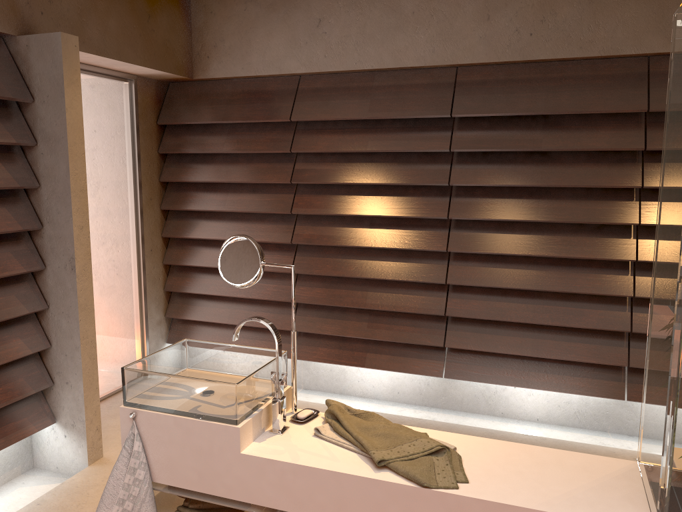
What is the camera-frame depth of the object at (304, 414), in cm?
194.7
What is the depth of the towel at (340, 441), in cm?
176.9
